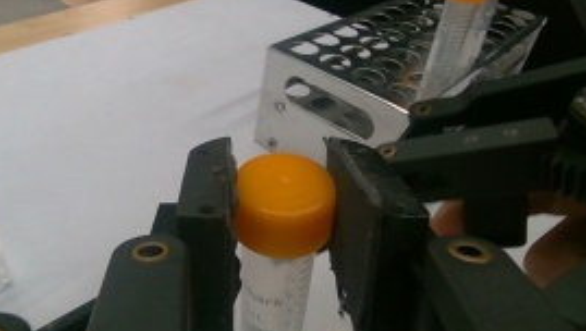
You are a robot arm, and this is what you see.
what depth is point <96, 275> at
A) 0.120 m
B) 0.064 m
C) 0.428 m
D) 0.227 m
D) 0.227 m
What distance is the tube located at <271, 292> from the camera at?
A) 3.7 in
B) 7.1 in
A) 3.7 in
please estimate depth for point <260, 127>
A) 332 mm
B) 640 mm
A) 332 mm
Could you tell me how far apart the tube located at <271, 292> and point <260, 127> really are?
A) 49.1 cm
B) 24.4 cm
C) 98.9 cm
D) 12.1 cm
B) 24.4 cm
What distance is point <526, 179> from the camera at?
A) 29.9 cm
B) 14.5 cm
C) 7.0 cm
B) 14.5 cm
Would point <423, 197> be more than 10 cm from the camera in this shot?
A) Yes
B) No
A) Yes
